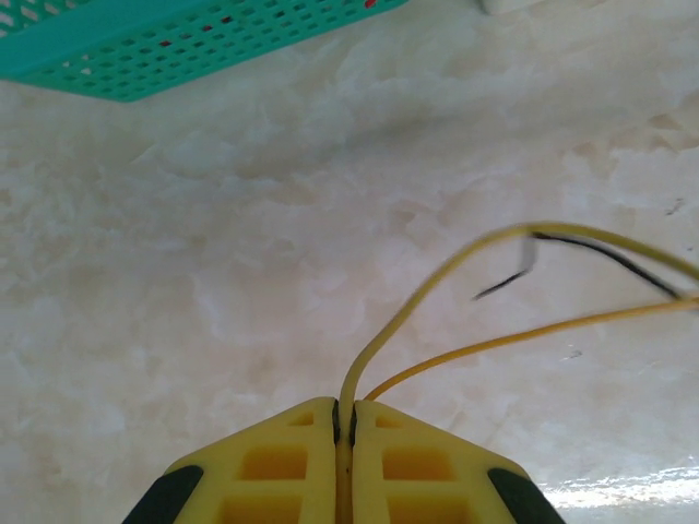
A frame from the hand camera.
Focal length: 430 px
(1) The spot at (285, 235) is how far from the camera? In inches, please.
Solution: The spot at (285, 235) sits about 9.6 inches away.
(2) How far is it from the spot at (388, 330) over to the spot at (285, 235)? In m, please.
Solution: 0.078 metres
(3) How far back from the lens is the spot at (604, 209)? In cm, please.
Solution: Roughly 21.1 centimetres from the viewpoint.
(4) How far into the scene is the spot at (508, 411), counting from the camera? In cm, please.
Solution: Depth: 21.5 centimetres.
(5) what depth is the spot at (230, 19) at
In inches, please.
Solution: The depth is 7.6 inches.
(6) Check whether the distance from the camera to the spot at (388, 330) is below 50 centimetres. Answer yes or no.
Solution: yes
